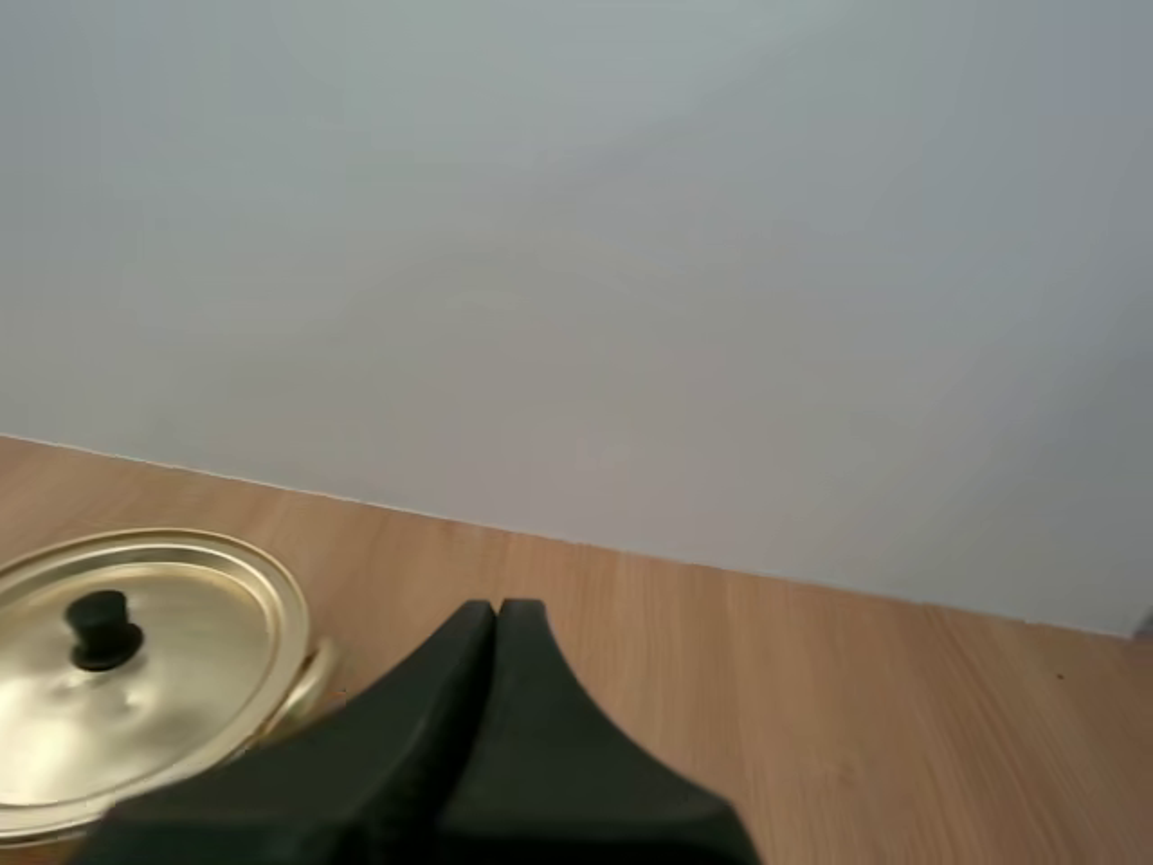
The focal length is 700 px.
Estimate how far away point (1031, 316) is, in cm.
41.9
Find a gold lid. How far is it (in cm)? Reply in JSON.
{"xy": [114, 716], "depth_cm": 28.4}
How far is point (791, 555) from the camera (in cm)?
52.5
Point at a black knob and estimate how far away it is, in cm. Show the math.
Position in the image: (110, 638)
Opposite edges: (98, 591), (111, 667)
Size in pixels = √((111 - 98)² + (667 - 591)²) = 77 px
Physical size ≈ 3.3 cm
Depth = focal length × physical size / size in pixels = 700 × 3.3 / 77 = 30.0 cm
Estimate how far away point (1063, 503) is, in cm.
47.9
